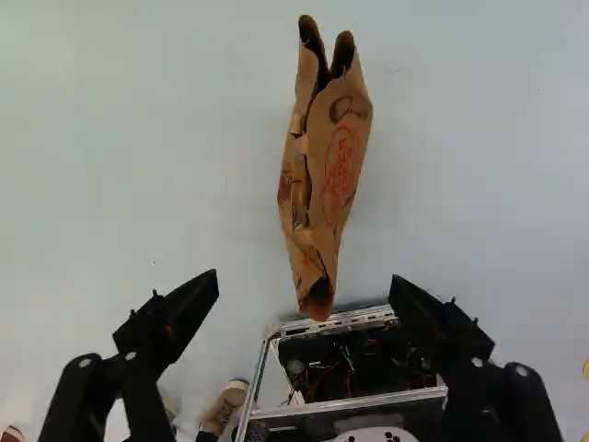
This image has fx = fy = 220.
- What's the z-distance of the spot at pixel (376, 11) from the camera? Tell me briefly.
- 479mm from the camera.
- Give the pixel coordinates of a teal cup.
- This image doesn't seem to have a teal cup in it.
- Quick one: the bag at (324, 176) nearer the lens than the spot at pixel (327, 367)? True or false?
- True.
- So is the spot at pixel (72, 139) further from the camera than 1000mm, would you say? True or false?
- False.
